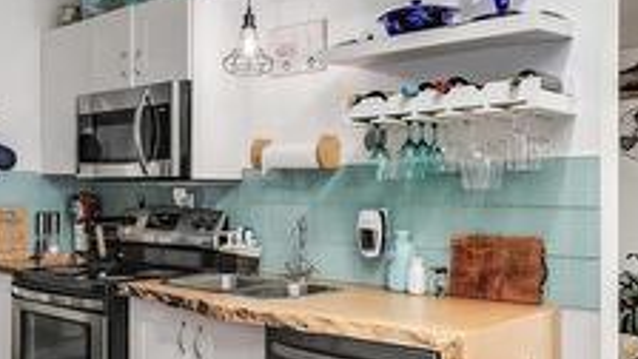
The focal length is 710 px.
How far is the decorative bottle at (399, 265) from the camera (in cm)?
269.1
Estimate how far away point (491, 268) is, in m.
2.45
